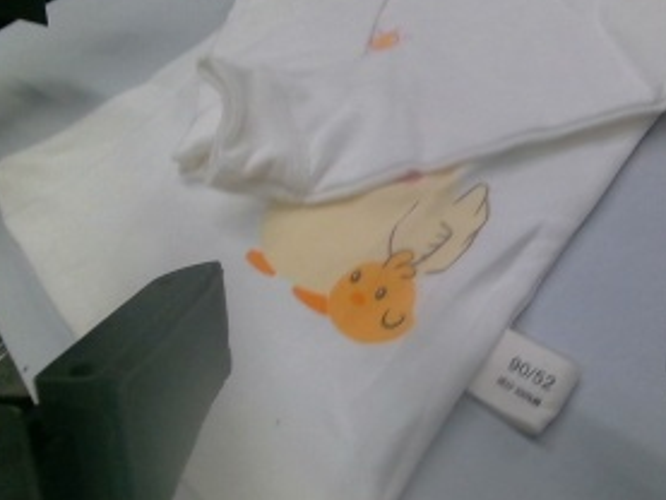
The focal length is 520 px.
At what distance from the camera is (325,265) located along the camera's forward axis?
0.19m

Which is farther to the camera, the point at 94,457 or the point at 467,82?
the point at 467,82

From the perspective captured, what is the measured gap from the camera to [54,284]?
0.24 metres

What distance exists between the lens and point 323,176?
221mm

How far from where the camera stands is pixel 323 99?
255 millimetres

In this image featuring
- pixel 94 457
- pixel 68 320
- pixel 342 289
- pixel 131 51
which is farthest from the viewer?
pixel 131 51

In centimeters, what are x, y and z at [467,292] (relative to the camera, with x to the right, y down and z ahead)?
(4.3, 1.3, 16.0)

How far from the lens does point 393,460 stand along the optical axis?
140mm

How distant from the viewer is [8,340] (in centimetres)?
23.3

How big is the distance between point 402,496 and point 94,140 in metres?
0.26

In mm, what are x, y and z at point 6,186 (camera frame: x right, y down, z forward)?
(-172, -34, 302)

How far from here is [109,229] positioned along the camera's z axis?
25.2 cm

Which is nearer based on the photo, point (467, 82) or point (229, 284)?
point (229, 284)

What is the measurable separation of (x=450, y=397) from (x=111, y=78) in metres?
0.32

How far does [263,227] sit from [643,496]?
158 mm

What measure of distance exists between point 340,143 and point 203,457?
136 mm

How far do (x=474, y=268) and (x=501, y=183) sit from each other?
1.47 inches

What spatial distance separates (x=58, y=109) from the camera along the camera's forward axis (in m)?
0.36

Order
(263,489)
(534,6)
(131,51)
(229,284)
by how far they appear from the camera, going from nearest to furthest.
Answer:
(263,489)
(229,284)
(534,6)
(131,51)

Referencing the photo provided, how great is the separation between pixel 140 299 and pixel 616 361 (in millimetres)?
119

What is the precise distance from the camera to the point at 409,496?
0.13m

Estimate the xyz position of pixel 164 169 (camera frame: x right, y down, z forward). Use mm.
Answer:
(-80, -39, 265)
